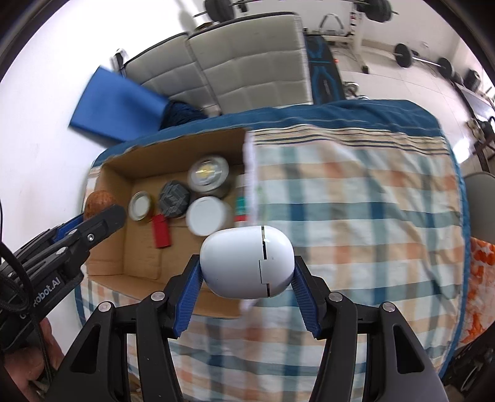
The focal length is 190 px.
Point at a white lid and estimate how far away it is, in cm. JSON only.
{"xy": [205, 215], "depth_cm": 29.8}
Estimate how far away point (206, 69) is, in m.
0.535
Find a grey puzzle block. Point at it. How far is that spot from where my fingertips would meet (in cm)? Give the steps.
Where the fingertips would meet: at (246, 263), depth ≈ 12.9 cm
Grey puzzle block: at (173, 198), depth ≈ 33.6 cm
Forward = object depth - fingertip depth = 33.6 - 12.9 = 20.7 cm
Right of the fingertips ≈ -13.3 cm
Down from the fingertips ≈ -5.9 cm
Total distance = sqrt(forward^2 + right^2 + down^2) = sqrt(20.7^2 + (-13.3)^2 + (-5.9)^2) = 25.3 cm
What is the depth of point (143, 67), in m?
0.575
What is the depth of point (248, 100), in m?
0.685
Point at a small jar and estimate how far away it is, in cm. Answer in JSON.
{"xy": [140, 205], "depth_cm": 35.7}
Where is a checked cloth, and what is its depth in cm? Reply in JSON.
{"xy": [356, 216], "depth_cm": 27.1}
